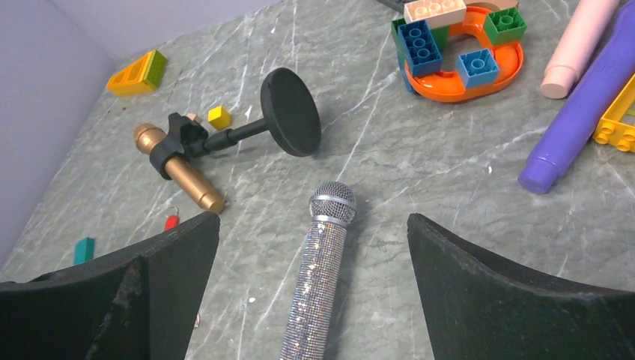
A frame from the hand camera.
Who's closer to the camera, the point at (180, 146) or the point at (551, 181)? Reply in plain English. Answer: Closer: the point at (551, 181)
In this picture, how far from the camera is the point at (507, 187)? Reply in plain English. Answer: The point at (507, 187) sits about 12.3 inches away.
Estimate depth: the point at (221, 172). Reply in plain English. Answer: I'd say 19.2 inches.
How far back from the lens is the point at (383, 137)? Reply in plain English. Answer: About 15.7 inches.
